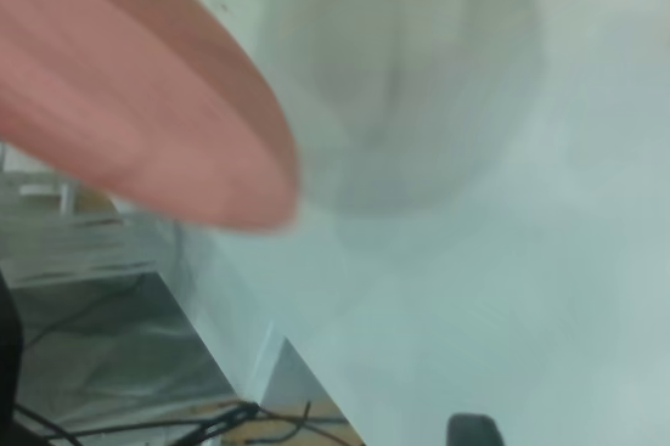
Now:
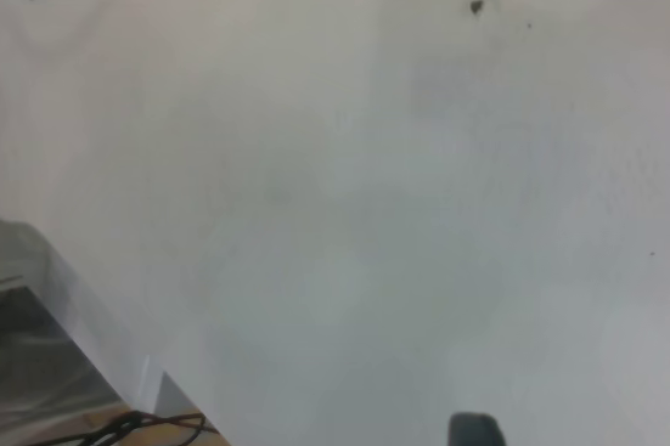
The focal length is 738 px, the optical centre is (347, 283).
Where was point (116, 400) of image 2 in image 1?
[227, 392]
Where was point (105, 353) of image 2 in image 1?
[221, 342]
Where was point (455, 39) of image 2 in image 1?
[658, 71]
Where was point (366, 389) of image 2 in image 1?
[515, 407]
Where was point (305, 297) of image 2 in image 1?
[461, 310]
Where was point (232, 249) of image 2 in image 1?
[391, 256]
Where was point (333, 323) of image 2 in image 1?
[488, 339]
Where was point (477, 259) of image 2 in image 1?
[655, 291]
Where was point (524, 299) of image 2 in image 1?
out of view
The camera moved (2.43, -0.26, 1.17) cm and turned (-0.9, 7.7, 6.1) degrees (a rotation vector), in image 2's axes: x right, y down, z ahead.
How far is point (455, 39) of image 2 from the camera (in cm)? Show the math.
In image 1: (658, 71)
Lens distortion: small
With the camera's turn undone = (658, 71) rotated by (0.9, -7.7, -6.1) degrees = (525, 42)
Shift in x = 525 − 455 = 70 px
Pixels from centre = 525 − 347 = 178 px
Depth = (focal length × move right − pixels from centre × move ahead) / shift = (738 × 2.43 − 178 × 1.17) / 70 = (1793.34 − 208.26) / 70 = 1585.08 / 70 = 22.6 cm
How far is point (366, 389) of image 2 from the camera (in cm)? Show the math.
In image 1: (515, 407)
Lens distortion: small
With the camera's turn undone = (515, 407) rotated by (0.9, -7.7, -6.1) degrees = (424, 380)
Shift in x = 424 − 366 = 58 px
Pixels from centre = 424 − 347 = 77 px
Depth = (focal length × move right − pixels from centre × move ahead) / shift = (738 × 2.43 − 77 × 1.17) / 58 = (1793.34 − 90.09) / 58 = 1703.25 / 58 = 29.4 cm
